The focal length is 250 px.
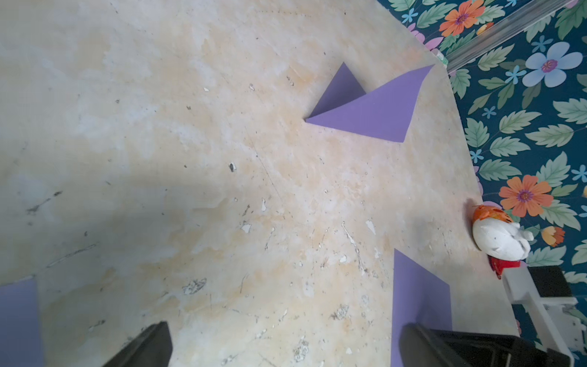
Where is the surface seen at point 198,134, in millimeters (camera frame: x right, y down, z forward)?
(-73, -35, 190)

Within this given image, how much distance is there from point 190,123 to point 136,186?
58 mm

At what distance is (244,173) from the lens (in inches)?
8.04

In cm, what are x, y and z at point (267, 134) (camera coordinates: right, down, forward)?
(-2.5, -4.2, 23.2)

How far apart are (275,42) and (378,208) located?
0.216 meters

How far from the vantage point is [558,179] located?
0.530 metres

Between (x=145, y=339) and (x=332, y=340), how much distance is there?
0.173 meters

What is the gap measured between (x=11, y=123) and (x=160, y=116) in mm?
73

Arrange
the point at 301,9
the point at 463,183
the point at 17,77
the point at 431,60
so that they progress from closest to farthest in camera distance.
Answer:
the point at 17,77
the point at 301,9
the point at 463,183
the point at 431,60

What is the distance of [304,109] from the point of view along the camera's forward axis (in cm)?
27.4

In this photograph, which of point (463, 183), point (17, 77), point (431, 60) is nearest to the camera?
point (17, 77)

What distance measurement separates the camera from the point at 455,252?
41.3 centimetres

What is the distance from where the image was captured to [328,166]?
0.891 ft

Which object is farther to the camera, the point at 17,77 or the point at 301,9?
the point at 301,9

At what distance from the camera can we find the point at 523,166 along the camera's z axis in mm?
580

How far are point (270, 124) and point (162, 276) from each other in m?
0.149

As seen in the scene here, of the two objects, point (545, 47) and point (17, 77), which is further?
point (545, 47)

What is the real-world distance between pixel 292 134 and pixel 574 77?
0.671 m

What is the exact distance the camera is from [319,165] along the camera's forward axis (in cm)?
26.3

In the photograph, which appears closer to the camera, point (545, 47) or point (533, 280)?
point (533, 280)

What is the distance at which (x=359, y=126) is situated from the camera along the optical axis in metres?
0.314

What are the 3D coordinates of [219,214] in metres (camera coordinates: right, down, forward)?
(-0.055, 0.022, 0.182)

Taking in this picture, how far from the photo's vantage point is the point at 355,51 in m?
0.392
